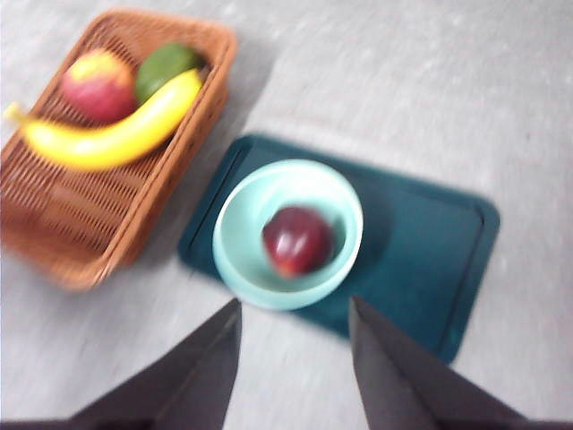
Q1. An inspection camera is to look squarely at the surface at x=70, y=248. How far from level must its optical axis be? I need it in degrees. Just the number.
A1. 23

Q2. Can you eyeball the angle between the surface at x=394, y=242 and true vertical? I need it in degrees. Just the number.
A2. 88

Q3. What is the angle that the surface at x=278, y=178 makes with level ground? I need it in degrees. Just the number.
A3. 56

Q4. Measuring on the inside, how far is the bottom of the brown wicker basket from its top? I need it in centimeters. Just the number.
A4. 5

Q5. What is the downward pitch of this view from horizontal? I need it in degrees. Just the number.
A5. 65

